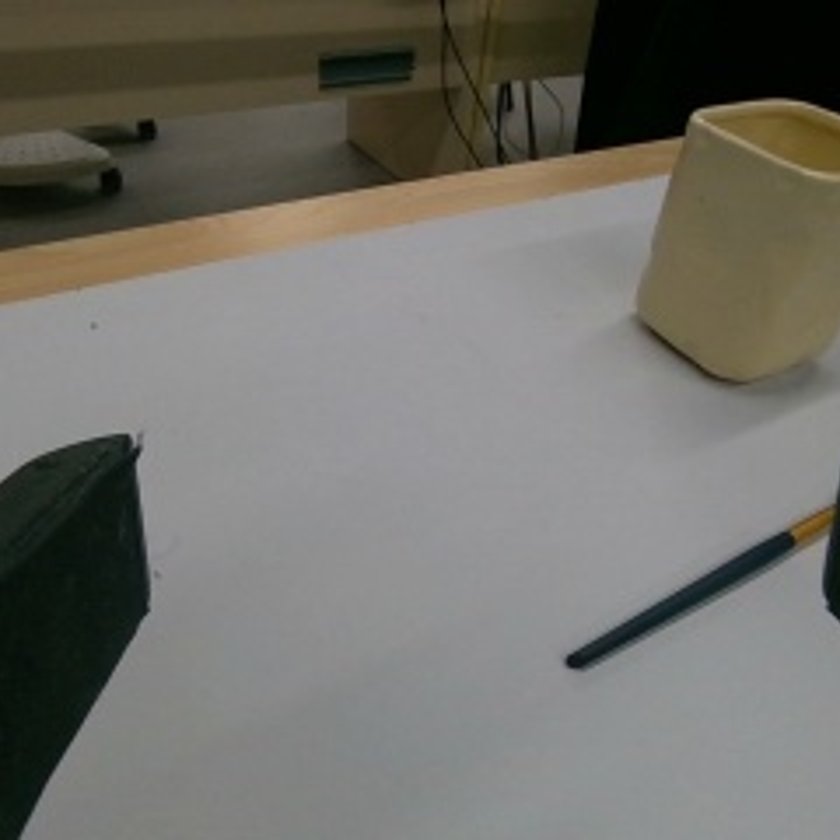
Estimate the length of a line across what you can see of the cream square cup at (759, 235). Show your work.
Physical span ≈ 13.3 cm
Edge pixels: (697, 362), (823, 109)
Span in pixels = √((823 − 697)² + (362 − 109)²) = 283 px
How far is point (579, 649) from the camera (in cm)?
24.7
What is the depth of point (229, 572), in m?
0.26
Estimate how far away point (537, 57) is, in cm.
160.7
